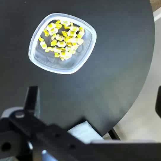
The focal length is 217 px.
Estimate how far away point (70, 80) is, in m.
0.708
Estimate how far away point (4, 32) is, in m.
0.602
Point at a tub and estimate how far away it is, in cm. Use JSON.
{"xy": [49, 62], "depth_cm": 66.4}
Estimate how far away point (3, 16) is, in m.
0.572
